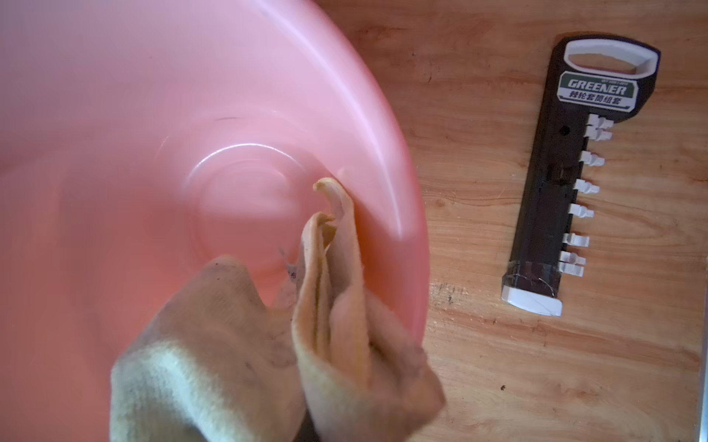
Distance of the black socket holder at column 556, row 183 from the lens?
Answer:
26cm
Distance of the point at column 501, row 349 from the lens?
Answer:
27cm
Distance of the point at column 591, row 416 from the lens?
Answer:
26cm
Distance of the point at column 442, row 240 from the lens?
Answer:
28cm
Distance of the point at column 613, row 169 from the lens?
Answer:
26cm
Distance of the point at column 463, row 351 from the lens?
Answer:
28cm
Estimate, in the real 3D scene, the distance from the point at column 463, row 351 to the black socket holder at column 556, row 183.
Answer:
20cm
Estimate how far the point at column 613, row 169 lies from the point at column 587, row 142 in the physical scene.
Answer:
4cm
